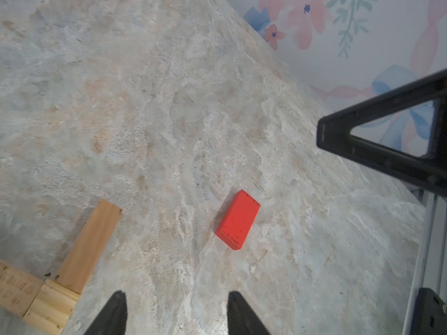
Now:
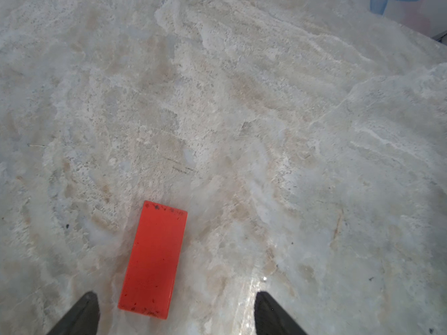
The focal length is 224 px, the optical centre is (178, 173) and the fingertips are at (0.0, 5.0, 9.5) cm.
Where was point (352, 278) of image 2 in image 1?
[331, 286]
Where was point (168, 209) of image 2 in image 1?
[252, 199]
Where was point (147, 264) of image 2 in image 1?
[237, 218]
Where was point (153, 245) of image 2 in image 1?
[242, 211]
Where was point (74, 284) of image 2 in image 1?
[194, 213]
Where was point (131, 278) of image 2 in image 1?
[229, 221]
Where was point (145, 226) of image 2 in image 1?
[239, 200]
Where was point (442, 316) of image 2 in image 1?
[375, 334]
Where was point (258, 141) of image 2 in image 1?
[298, 192]
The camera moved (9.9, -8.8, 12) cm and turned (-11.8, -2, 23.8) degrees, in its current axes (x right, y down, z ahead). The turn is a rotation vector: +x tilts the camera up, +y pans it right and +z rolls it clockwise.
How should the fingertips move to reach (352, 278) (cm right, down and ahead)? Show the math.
In image 1: (331, 286)
Lens distortion: small
Without the rotation = (331, 286) rotated by (11.8, 2, -23.8) degrees = (358, 167)
Shift in y = 167 - 278 = -111 px
Pixels from centre = 167 - 173 = -6 px
Depth = (focal length · move down - pixels from centre · move ahead) / shift = (224 · (-8.8) - (-6) · 12) / (-111) = (-1971.2 - (-72)) / (-111) = -1899.2 / (-111) = 17.1 cm
Right of the camera ≈ 13.3 cm
Down from the camera ≈ 7.5 cm
From the fingertips = (right, down, depth) - fingertips = (13.3, 7.5, 17.1) - (0.0, 5.0, 9.5) = (13.3, 2.5, 7.6) cm
Between the fingers? no
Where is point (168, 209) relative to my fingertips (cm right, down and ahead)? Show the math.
In image 1: (252, 199)
Lens distortion: small
Without the rotation = (252, 199) rotated by (11.8, 2, -23.8) degrees = (256, 119)
Shift in y = 119 - 209 = -90 px
Pixels from centre = 119 - 173 = -54 px
Depth = (focal length · move down - pixels from centre · move ahead) / shift = (224 · (-8.8) - (-54) · 12) / (-90) = (-1971.2 - (-648)) / (-90) = -1323.2 / (-90) = 14.7 cm
Right of the camera ≈ -0.6 cm
Down from the camera ≈ 2.2 cm
From the fingertips = (right, down, depth) - fingertips = (-0.6, 2.2, 14.7) - (0.0, 5.0, 9.5) = (-0.6, -2.8, 5.2) cm
Between the fingers? no
